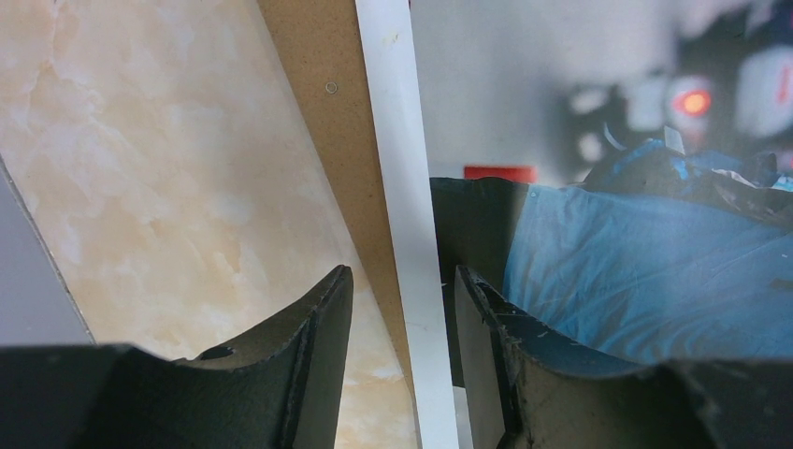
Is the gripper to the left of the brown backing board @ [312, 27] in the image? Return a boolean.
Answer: false
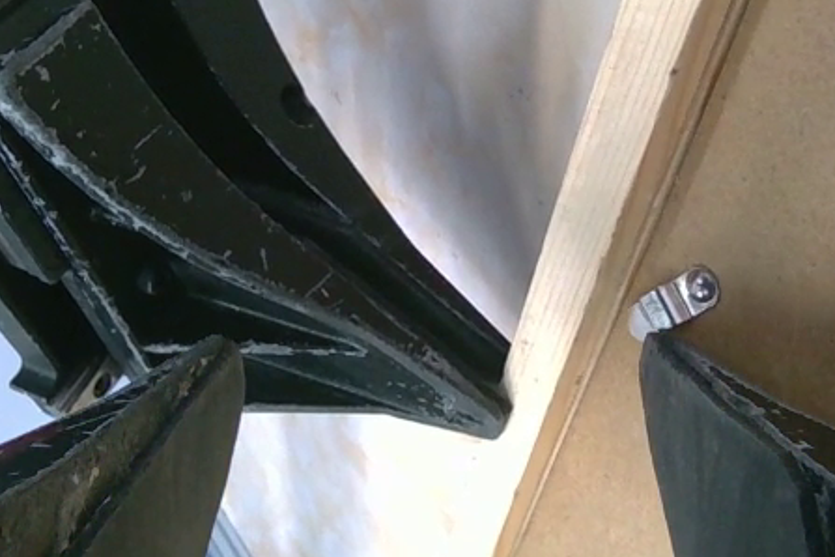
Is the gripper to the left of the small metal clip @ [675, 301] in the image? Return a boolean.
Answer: true
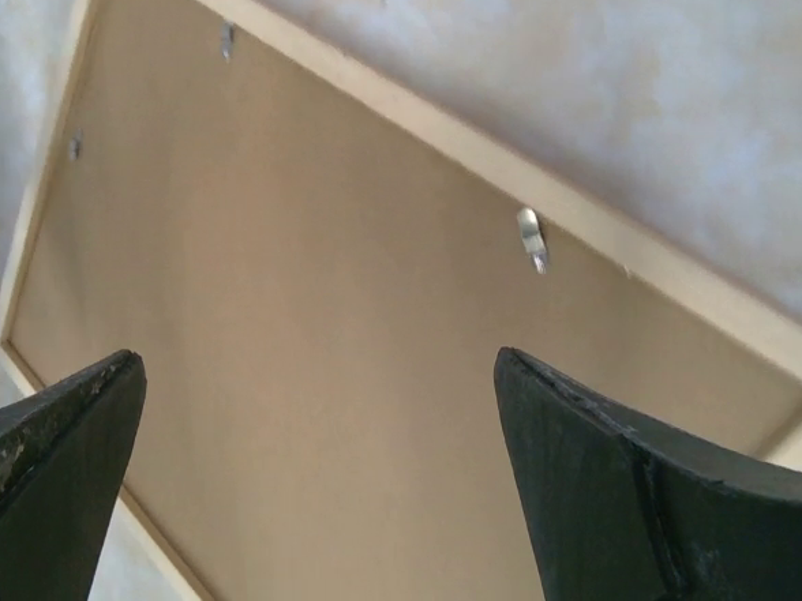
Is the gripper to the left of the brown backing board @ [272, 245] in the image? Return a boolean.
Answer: false
